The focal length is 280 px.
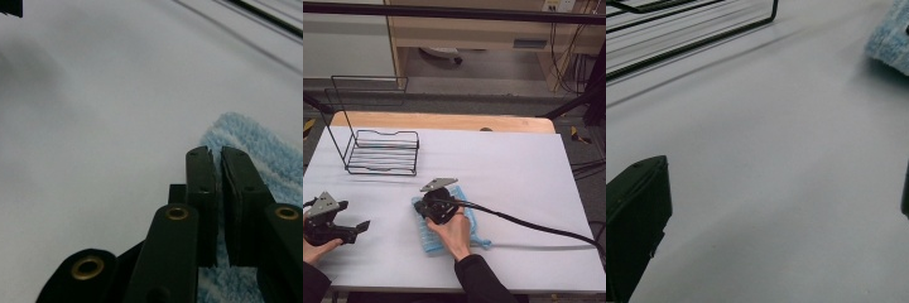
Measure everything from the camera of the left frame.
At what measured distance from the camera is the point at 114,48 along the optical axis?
0.716 feet

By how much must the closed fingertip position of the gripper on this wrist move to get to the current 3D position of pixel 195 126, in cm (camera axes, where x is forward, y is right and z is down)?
(5.0, 0.1, -2.1)

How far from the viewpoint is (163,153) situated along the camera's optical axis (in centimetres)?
15.7

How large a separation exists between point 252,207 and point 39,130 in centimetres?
16.0

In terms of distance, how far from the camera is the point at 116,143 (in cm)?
17.0

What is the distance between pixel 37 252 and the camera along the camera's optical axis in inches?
5.84

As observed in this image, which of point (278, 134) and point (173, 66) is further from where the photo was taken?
point (173, 66)

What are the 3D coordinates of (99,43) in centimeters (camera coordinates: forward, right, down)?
(22.6, -4.1, -8.6)

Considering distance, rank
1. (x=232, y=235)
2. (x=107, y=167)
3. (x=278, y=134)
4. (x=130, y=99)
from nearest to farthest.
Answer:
(x=232, y=235), (x=278, y=134), (x=107, y=167), (x=130, y=99)

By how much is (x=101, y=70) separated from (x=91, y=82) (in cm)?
1.3

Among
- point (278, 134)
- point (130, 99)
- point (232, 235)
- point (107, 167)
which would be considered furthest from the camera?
point (130, 99)

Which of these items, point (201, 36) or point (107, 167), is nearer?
point (107, 167)

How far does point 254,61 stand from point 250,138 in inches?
2.69

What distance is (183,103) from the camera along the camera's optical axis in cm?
17.1

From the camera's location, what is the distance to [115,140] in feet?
0.561

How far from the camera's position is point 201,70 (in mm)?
182

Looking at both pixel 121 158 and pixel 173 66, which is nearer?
pixel 121 158

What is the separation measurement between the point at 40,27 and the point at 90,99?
11.5 centimetres

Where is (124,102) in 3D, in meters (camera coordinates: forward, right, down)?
(0.185, -0.017, -0.032)

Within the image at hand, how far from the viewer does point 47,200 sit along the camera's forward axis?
0.534ft

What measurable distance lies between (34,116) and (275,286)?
0.608ft

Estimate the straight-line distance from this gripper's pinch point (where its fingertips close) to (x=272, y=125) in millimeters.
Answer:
59

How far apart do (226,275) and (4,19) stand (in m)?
0.305

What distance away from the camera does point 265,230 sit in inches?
2.58

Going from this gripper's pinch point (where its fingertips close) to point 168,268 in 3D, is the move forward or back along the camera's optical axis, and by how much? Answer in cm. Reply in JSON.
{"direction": "back", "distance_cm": 5.8}

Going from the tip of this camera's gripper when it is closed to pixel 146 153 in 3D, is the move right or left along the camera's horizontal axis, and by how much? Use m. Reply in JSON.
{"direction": "left", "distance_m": 0.027}

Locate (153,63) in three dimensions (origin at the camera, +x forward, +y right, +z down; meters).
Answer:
(0.198, 0.002, -0.063)
